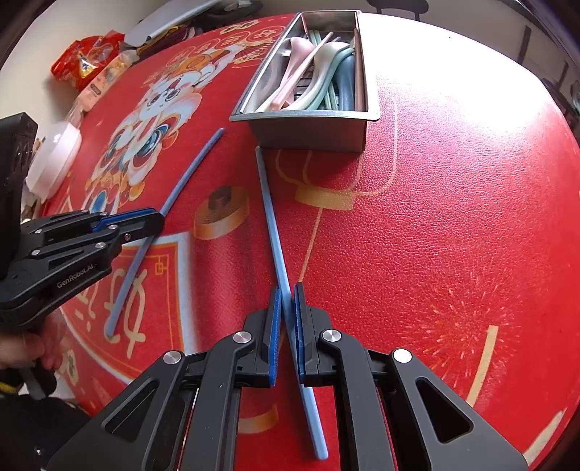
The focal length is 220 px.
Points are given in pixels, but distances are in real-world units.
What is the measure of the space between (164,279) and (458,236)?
21.3 cm

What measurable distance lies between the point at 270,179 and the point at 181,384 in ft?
0.45

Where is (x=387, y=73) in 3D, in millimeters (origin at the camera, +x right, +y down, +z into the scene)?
(108, -180, 172)

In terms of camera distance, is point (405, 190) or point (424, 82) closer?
point (405, 190)

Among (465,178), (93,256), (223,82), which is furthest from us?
(223,82)

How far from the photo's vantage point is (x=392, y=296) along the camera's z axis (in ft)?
0.38

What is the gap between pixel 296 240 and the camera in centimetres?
13.9

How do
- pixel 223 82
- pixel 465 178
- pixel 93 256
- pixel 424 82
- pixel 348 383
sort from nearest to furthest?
pixel 348 383, pixel 93 256, pixel 465 178, pixel 424 82, pixel 223 82

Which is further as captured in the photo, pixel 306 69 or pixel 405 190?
pixel 306 69

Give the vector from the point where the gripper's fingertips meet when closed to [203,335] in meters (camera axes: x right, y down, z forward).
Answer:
(-0.056, 0.027, 0.004)

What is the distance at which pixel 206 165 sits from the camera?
179mm

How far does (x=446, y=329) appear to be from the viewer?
0.10 m

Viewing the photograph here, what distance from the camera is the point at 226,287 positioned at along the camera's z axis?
0.460 feet

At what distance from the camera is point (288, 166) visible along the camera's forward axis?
158 millimetres

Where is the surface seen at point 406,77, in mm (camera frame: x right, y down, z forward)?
(127, -173, 165)

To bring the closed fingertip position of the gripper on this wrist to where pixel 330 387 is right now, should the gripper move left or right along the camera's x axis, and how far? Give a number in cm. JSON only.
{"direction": "right", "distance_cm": 2.4}

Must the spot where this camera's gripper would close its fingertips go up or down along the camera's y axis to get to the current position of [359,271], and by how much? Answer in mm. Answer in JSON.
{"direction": "up", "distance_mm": 19}

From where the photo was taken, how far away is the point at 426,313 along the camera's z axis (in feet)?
0.35

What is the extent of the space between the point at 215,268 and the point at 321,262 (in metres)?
0.07

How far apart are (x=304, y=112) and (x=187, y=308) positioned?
0.492 feet

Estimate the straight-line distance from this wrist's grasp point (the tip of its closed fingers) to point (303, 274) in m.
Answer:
0.02

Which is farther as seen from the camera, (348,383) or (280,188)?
(280,188)

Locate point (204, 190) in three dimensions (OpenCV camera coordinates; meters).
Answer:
(-0.066, -0.041, 0.170)

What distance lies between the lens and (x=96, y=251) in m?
0.09

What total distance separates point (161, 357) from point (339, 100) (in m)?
0.21

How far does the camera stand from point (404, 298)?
0.369 feet
